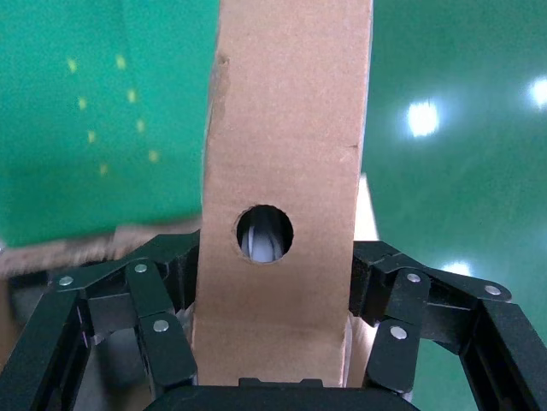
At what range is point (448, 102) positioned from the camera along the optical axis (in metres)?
0.704

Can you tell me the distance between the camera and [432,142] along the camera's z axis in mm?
695

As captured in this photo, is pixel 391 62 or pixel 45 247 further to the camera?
pixel 391 62

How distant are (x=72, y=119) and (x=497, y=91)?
29.06 inches

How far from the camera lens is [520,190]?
73.2cm

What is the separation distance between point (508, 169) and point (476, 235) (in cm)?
13.8

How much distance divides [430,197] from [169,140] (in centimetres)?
46.4

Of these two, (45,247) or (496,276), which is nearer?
(45,247)

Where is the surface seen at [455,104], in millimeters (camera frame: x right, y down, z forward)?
(327, -182, 707)

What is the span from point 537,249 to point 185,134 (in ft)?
2.234

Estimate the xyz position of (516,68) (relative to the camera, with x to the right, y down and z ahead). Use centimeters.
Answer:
(45.3, -25.6, 73.9)

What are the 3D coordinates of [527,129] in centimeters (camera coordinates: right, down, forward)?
(47.3, -14.2, 74.0)

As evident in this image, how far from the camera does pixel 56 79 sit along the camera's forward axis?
0.494 meters

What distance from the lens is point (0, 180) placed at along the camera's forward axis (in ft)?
1.537

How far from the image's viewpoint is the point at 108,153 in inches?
19.98

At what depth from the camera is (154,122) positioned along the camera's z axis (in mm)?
527

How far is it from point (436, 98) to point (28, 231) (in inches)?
27.55

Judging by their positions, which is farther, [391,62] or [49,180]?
[391,62]

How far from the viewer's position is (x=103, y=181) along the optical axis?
0.504 metres

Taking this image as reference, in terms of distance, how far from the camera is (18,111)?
0.479m

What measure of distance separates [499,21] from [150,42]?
2.104 ft
